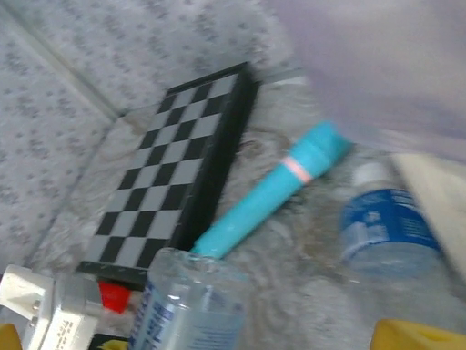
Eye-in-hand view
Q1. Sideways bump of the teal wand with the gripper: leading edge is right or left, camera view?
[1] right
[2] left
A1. 1

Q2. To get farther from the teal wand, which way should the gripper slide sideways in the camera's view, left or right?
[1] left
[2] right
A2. 1

